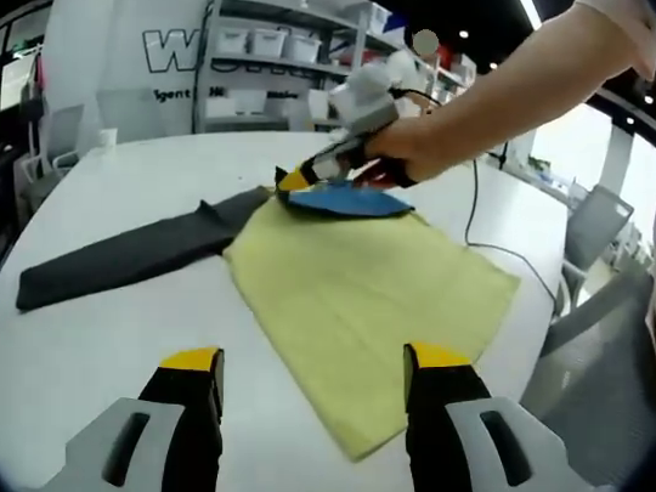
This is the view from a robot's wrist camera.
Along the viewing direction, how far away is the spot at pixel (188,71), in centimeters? roughly 179.0 centimeters
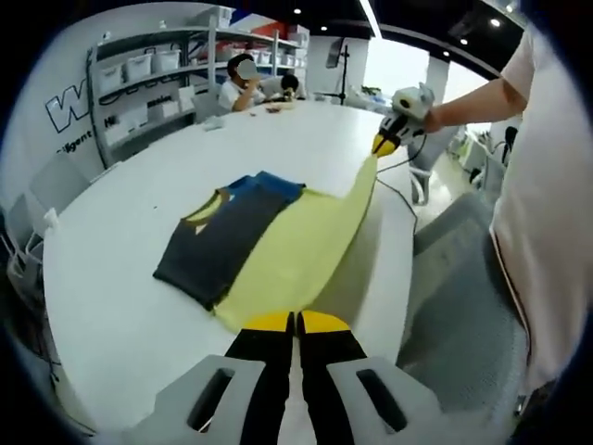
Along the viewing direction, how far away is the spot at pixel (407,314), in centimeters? roughly 26.7 centimeters
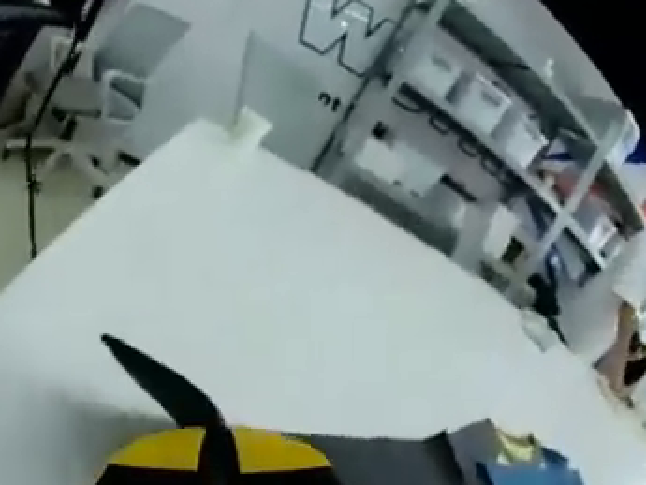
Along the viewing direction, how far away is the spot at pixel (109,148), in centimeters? roughly 203.9 centimeters
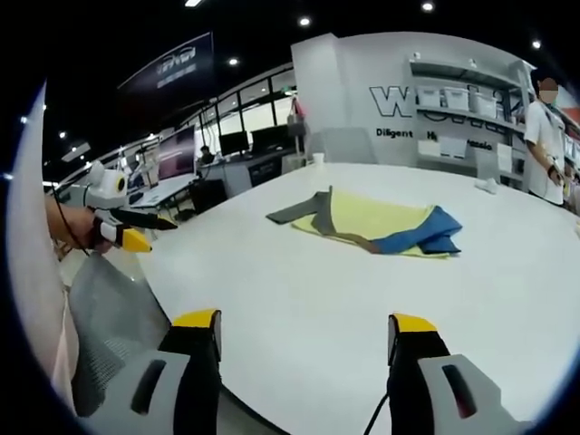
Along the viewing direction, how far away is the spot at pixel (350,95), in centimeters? roughly 223.6 centimeters
